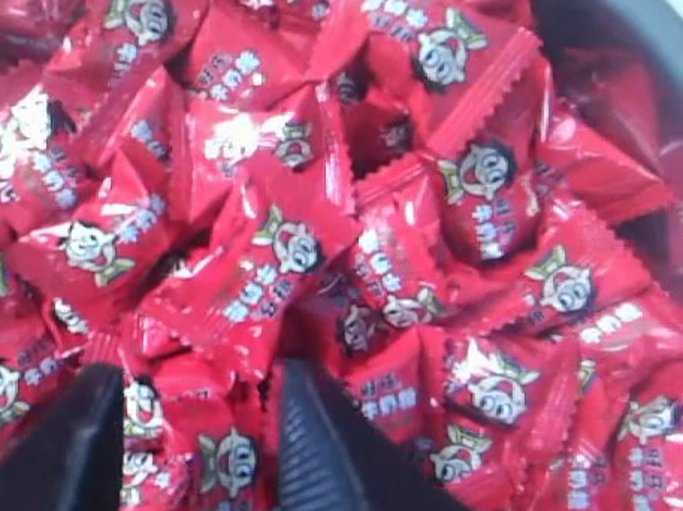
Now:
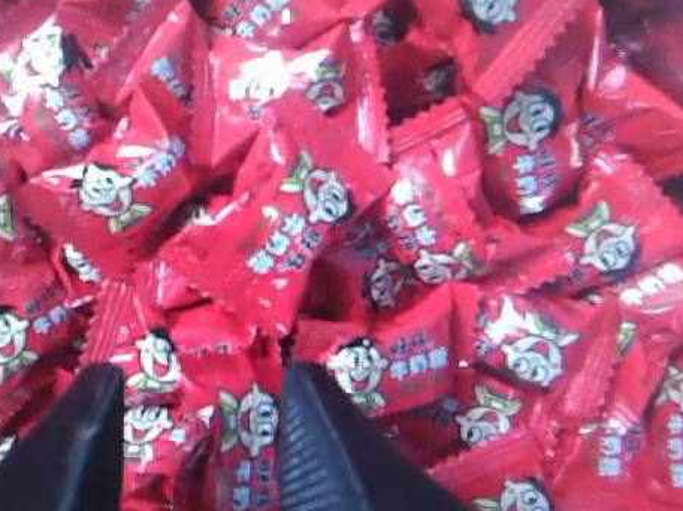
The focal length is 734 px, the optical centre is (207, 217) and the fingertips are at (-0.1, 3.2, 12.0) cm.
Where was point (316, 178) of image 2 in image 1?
[285, 231]
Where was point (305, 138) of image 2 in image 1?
[276, 193]
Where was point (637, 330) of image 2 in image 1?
[597, 368]
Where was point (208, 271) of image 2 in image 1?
[187, 320]
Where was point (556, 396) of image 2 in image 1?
[522, 433]
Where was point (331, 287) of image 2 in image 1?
[306, 333]
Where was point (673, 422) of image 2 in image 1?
[633, 454]
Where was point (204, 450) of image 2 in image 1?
[186, 492]
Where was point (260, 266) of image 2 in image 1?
[236, 315]
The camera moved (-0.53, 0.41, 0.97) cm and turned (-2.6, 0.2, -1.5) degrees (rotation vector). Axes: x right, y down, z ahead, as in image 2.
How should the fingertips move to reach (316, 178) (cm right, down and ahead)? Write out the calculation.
In image 1: (285, 231)
Lens distortion: small
With the camera's turn undone = (285, 231) rotated by (2.6, -0.2, 1.5) degrees = (282, 200)
Shift in x = 282 - 316 = -34 px
Pixels from centre = 282 - 207 = 75 px
Depth = (focal length * move right - pixels from centre * move ahead) / shift = (734 * (-0.53) - 75 * 0.97) / (-34) = (-389.02 - 72.75) / (-34) = -461.77 / (-34) = 13.6 cm
Right of the camera = (x - centre x) * depth / focal length = (316 - 207) * 13.6 / 734 = 2.0 cm
Down from the camera = (y - centre y) * depth / focal length = (178 - 217) * 13.6 / 734 = -0.7 cm
Offset = (right, down, depth) - fingertips = (2.0, -0.7, 13.6) - (-0.1, 3.2, 12.0) = (2.1, -3.9, 1.6) cm
If I closed now, would that point be between the fingertips? no
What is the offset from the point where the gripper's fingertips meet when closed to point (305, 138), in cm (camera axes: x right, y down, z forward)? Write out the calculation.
In image 1: (276, 193)
Lens distortion: small
With the camera's turn undone = (276, 193) rotated by (2.6, -0.2, 1.5) degrees = (275, 161)
Shift in x = 275 - 305 = -30 px
Pixels from centre = 275 - 207 = 68 px
Depth = (focal length * move right - pixels from centre * move ahead) / shift = (734 * (-0.53) - 68 * 0.97) / (-30) = (-389.02 - 65.96) / (-30) = -454.98 / (-30) = 15.2 cm
Right of the camera = (x - centre x) * depth / focal length = (305 - 207) * 15.2 / 734 = 2.0 cm
Down from the camera = (y - centre y) * depth / focal length = (138 - 217) * 15.2 / 734 = -1.6 cm
Offset = (right, down, depth) - fingertips = (2.0, -1.6, 15.2) - (-0.1, 3.2, 12.0) = (2.1, -4.8, 3.2) cm
If I closed now, would that point be between the fingertips? no
